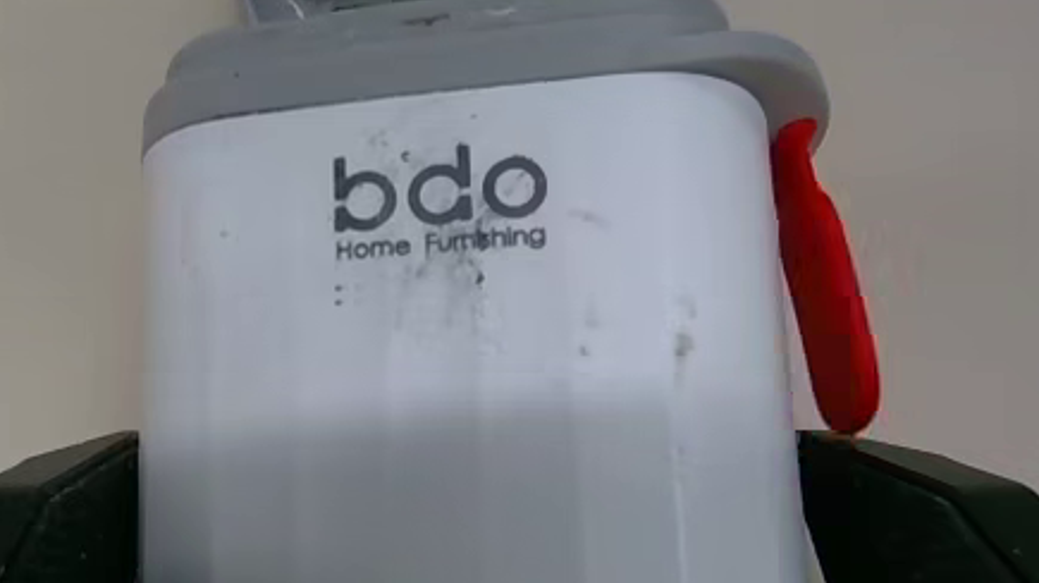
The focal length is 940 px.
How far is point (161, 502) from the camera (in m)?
0.084
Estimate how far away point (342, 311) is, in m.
0.082
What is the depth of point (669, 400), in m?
0.078
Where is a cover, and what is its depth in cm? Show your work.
Location: (452, 34)
Endpoints: (171, 68), (806, 53)
Size in pixels = sqrt((806 - 171)^2 + (68 - 53)^2) = 635 px
True size ≈ 6.2 cm
Depth = focal length * true size / size in pixels = 940 * 6.2 / 635 = 9.2 cm
